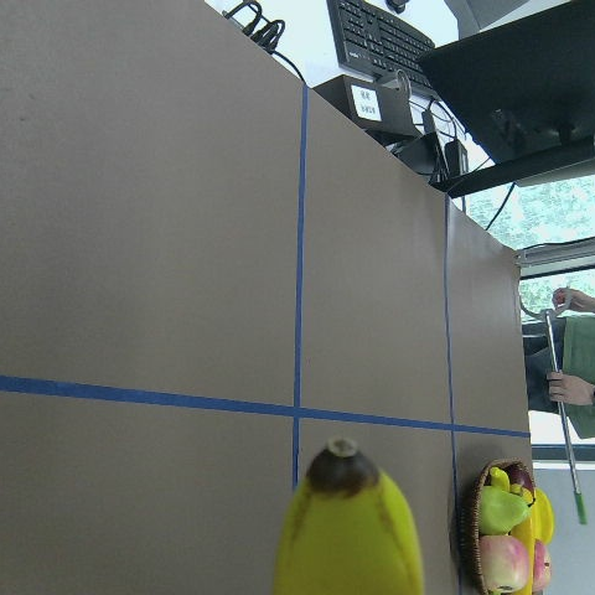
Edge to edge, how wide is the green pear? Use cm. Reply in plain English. Around 6.9 centimeters, I'd say.
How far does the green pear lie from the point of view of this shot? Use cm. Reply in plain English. It's roughly 85.3 centimeters from the lens.
